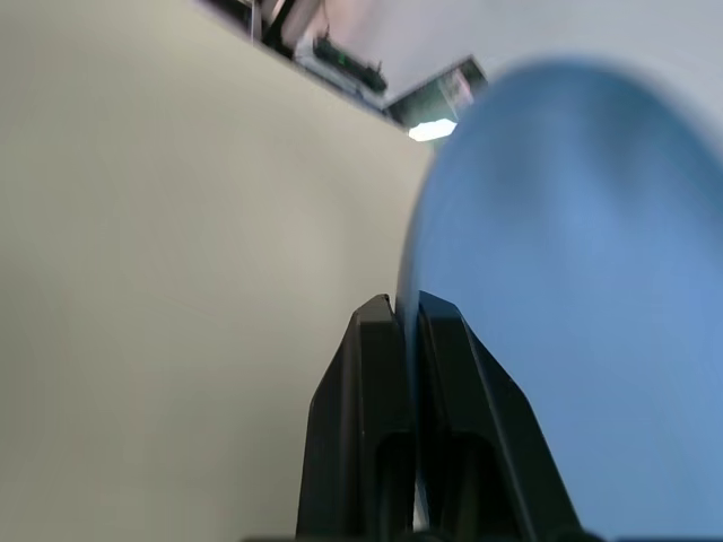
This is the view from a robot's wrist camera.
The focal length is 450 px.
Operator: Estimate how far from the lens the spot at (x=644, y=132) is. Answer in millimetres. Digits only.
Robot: 155
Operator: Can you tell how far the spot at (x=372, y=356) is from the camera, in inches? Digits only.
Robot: 2.8
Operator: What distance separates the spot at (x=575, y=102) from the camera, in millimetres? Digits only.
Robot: 140
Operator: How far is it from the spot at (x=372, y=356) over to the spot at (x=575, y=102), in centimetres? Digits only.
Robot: 11.7
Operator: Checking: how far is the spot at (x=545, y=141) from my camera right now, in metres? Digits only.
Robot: 0.137
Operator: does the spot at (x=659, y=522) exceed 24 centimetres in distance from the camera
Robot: no
